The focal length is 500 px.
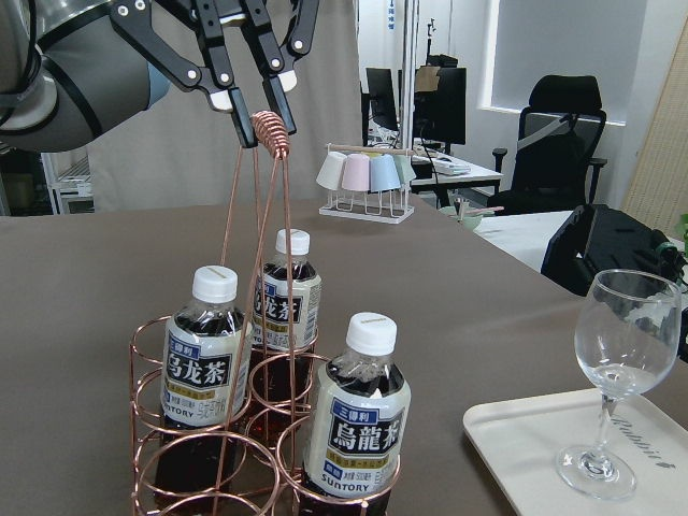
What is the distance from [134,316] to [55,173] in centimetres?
138.5

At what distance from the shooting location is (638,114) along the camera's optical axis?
290.5cm

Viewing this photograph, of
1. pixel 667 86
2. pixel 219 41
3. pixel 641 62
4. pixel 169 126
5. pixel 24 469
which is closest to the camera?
pixel 219 41

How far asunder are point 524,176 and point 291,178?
1848 millimetres

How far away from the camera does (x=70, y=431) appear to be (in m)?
0.54

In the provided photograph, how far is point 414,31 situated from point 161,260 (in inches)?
36.62

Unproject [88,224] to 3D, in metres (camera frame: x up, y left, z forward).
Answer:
(0.082, 0.653, 1.264)

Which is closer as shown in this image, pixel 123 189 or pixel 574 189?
pixel 123 189

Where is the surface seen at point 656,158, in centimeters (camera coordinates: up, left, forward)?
(50.2, -159.3, 254.0)

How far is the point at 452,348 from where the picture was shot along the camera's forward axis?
0.69m

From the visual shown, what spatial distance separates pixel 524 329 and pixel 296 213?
2.464 feet

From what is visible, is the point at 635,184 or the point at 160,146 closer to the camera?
the point at 160,146

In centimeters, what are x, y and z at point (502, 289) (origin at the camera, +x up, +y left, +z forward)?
(-5.8, -27.6, 87.2)

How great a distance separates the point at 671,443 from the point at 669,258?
0.70 metres

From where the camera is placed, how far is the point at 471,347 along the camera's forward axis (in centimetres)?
69.4

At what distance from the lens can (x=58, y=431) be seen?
0.54 m

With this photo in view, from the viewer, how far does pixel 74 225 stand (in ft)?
4.12

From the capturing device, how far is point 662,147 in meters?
2.51

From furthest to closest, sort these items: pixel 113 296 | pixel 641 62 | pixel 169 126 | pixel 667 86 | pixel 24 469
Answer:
pixel 641 62
pixel 667 86
pixel 169 126
pixel 113 296
pixel 24 469

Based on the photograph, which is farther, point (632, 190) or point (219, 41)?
point (632, 190)

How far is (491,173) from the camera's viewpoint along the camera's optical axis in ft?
7.64

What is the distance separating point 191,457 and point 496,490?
0.908 feet

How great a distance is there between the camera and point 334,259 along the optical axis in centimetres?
101.4
